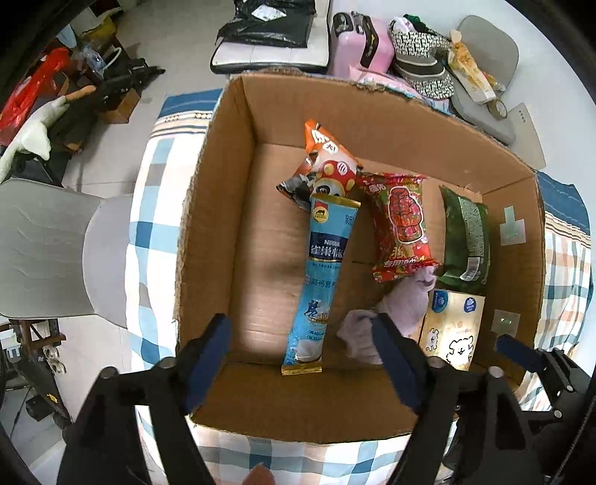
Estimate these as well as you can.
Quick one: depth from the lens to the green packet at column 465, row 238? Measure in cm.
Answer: Somewhere near 20.5 cm.
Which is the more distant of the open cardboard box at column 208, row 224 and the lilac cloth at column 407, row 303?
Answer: The lilac cloth is further.
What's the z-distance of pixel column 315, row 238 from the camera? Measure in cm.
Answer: The depth is 18.3 cm.
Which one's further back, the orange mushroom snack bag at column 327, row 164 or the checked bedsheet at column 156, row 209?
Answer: The checked bedsheet is more distant.
